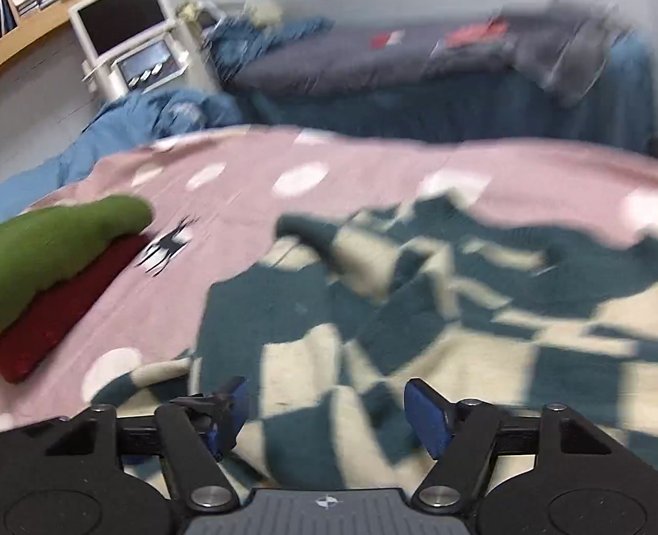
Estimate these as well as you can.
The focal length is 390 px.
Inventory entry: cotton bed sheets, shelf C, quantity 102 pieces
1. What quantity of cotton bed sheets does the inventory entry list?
The entry lists 102 pieces.
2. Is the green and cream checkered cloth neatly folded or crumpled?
Crumpled
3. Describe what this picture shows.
A black robot gripper with blue pads faces a crumpled green and cream checkered cloth on a pink, white-spotted cover, with folded or piled fabrics and a white-framed screen device behind.
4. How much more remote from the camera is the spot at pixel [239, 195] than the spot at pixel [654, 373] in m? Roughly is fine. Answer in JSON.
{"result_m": 0.35}
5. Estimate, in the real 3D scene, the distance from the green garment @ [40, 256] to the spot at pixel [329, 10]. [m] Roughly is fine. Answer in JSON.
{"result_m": 2.01}
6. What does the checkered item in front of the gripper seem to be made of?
It seems to be made of soft fabric.
